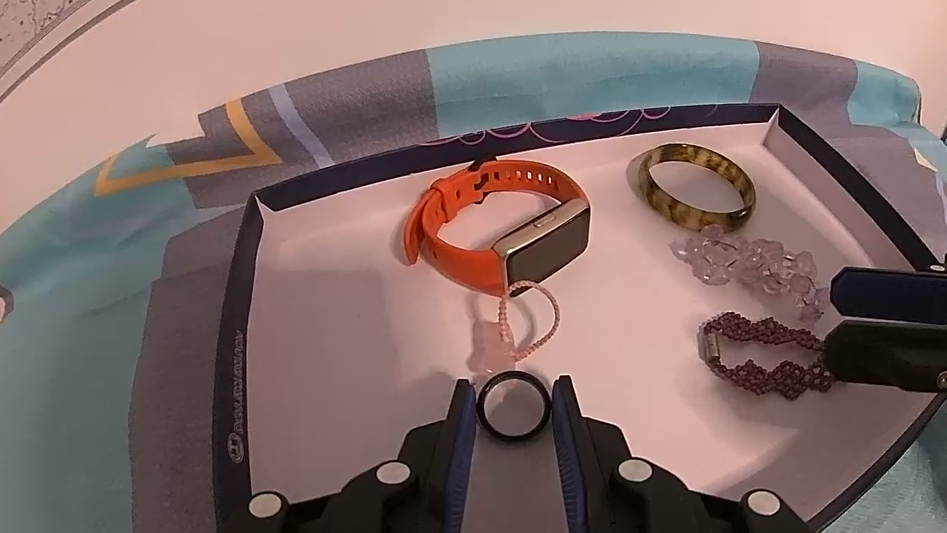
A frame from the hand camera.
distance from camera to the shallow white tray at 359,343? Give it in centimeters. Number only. 14.5
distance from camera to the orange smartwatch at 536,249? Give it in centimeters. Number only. 14.8
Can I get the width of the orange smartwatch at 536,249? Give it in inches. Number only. 2.6
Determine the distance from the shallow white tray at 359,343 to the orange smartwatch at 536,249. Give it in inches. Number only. 2.8
